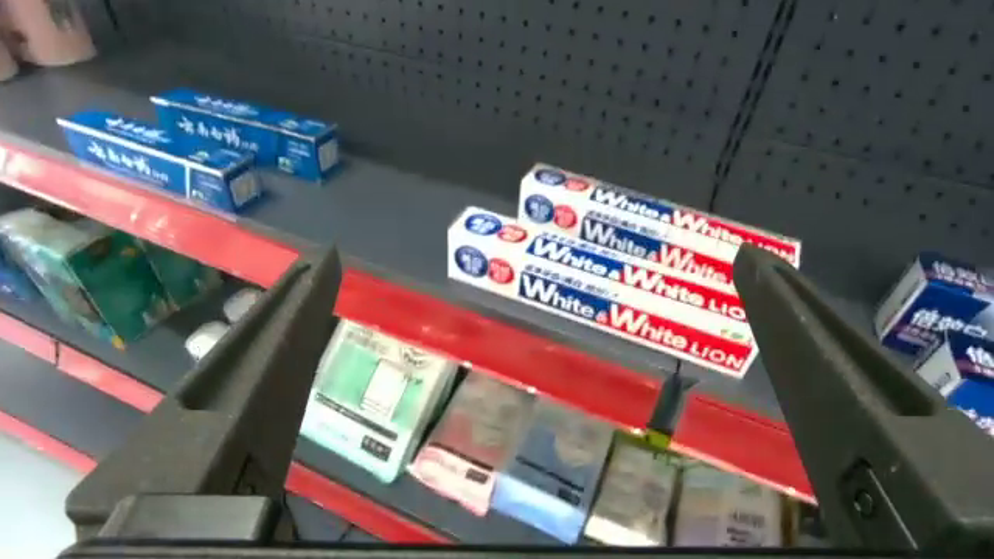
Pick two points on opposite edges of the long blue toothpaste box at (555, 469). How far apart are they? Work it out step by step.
Real span ≈ 11.0 cm
Opposite edges: (516, 452), (595, 487)
Apparent span = √((595 - 516)² + (487 - 452)²) = 86 px
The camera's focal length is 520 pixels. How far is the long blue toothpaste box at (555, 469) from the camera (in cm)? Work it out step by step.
Depth = focal length · real span / apparent span = 520 · 11.0 / 86 = 66.5 cm
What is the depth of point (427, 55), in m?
0.614
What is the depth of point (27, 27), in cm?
61.4
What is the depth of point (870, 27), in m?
0.429
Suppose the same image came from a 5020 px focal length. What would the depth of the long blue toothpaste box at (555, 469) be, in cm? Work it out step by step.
Depth = focal length · real span / apparent span = 5020 · 11.0 / 86 = 642.1 cm
